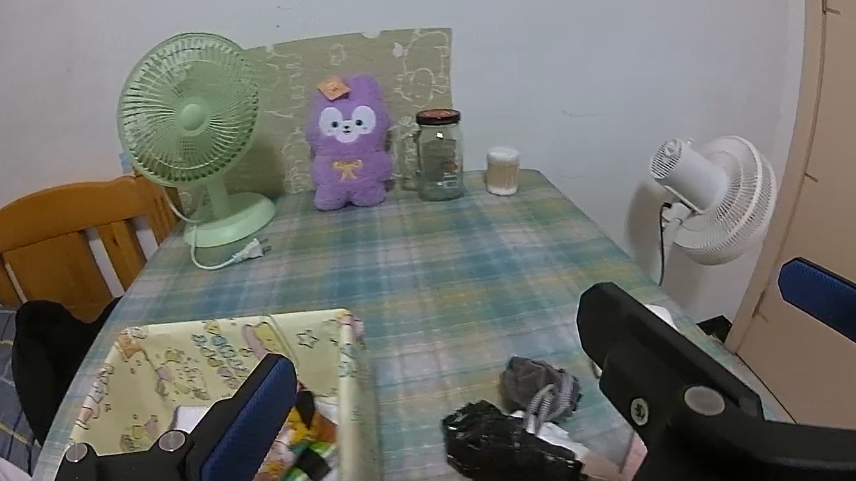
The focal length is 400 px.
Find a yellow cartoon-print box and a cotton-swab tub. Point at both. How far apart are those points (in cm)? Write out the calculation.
Yellow cartoon-print box: pixel (351, 445), depth: about 17.2 cm
Cotton-swab tub: pixel (503, 172), depth: about 65.7 cm
Gap in the image plane: about 25.6 cm
Depth gap = 65.7 - 17.2 = 48.5 cm
Distance = sqrt(gap in the image plane^2 + depth gap^2) = sqrt(25.6^2 + 48.5^2) = 54.8 cm
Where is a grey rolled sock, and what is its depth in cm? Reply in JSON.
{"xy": [537, 377], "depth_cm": 26.5}
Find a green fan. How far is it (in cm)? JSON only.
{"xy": [197, 136], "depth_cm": 43.1}
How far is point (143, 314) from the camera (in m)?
0.391
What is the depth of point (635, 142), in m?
0.822
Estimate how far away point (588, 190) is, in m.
0.855
